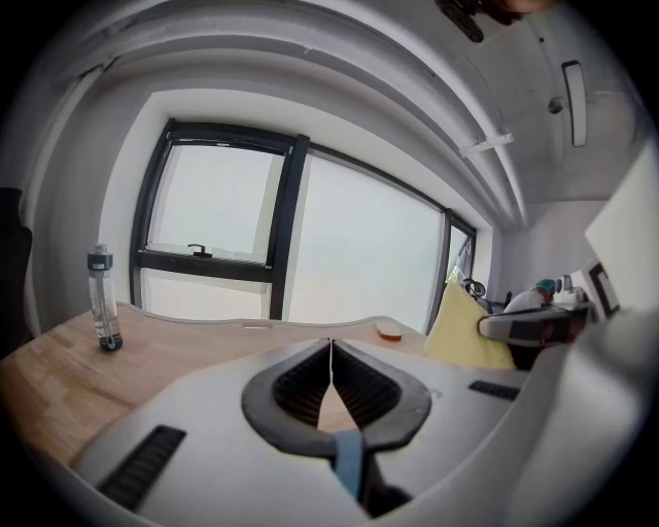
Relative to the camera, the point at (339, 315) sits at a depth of 44.5 inches.
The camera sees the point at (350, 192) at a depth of 43.0 inches.
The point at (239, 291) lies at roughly 33.9 inches from the camera.
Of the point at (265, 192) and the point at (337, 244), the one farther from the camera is the point at (337, 244).
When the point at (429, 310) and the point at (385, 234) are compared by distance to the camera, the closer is the point at (385, 234).
